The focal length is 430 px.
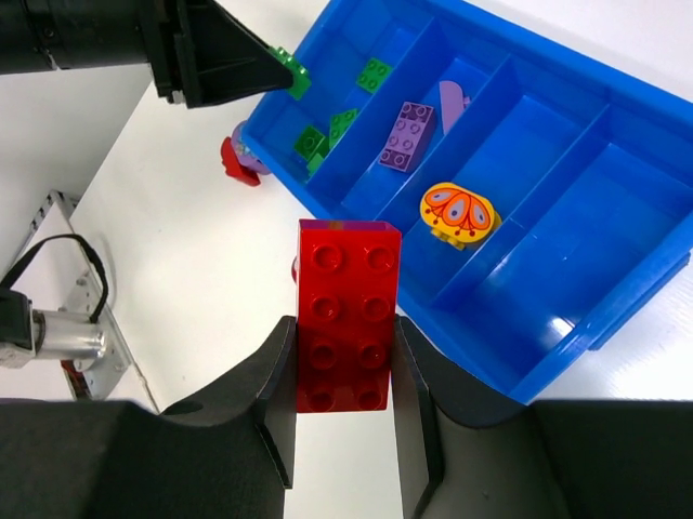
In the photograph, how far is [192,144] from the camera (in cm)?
59.5

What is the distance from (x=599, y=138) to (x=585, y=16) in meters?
0.124

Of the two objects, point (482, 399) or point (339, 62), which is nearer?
point (482, 399)

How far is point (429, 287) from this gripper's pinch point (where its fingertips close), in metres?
0.232

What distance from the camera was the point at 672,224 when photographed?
290mm

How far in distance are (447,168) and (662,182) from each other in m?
0.155

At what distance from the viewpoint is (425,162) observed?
34.0 cm

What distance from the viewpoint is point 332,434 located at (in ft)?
1.301

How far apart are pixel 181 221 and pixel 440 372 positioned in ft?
1.804

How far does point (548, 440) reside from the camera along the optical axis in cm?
3.9

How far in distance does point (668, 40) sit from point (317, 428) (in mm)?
432

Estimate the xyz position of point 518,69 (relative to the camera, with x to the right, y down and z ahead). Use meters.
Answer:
(0.124, -0.148, 0.320)

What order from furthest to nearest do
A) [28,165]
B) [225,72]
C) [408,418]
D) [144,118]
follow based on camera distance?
[28,165] > [144,118] > [225,72] > [408,418]

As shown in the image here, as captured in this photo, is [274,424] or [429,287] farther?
[429,287]

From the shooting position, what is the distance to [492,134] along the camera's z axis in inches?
14.39

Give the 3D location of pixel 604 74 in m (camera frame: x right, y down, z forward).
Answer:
(0.152, -0.116, 0.256)

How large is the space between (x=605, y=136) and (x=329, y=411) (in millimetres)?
292

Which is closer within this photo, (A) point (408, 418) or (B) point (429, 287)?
(A) point (408, 418)

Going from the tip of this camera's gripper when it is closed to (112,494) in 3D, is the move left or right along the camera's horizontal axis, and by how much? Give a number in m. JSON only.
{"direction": "left", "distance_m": 0.018}

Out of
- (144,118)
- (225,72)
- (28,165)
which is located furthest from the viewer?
(28,165)

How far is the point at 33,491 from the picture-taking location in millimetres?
30

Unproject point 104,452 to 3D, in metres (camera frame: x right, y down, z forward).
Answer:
(-0.020, 0.015, 0.034)

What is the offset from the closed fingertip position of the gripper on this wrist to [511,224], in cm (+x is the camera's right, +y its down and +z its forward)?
(12.1, -5.2, 17.0)

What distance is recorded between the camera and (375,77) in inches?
16.90

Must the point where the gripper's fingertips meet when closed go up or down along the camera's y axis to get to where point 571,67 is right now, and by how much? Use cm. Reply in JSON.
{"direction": "up", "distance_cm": 14.7}

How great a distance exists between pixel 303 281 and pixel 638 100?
0.238m

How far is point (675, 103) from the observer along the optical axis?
0.771 ft
